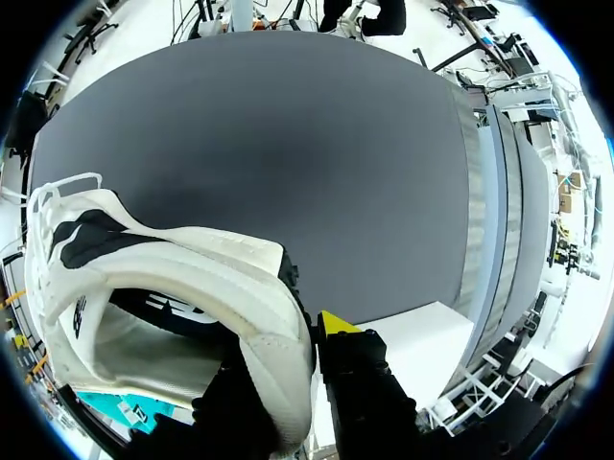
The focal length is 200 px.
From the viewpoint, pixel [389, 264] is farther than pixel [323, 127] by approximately six centimetres.
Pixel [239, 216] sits thirty-three centimetres from the camera.
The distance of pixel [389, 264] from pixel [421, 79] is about fifty centimetres.
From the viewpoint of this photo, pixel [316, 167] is thirty-four centimetres away.
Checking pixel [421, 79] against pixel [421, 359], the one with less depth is pixel [421, 359].
